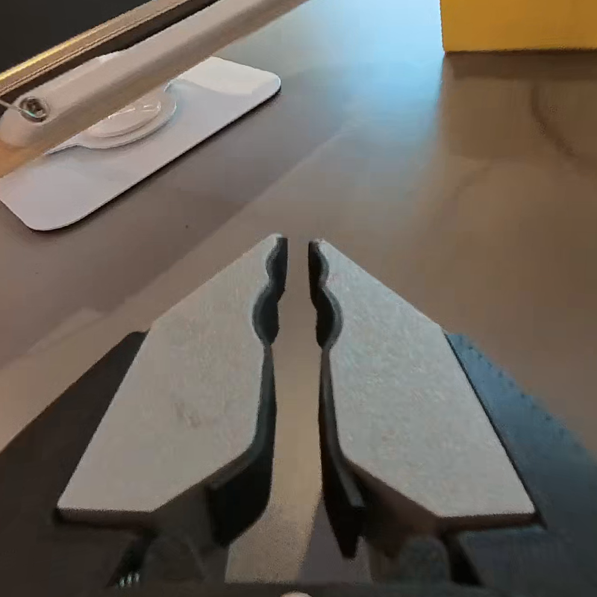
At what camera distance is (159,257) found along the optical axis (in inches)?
11.07

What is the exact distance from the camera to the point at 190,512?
0.217 feet

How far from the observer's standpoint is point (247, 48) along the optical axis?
0.460 m

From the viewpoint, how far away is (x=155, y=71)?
0.848 feet

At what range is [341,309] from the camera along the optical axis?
0.102 m

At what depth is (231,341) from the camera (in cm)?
9.4

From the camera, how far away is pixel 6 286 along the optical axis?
0.954ft

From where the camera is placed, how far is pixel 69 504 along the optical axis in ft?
0.216
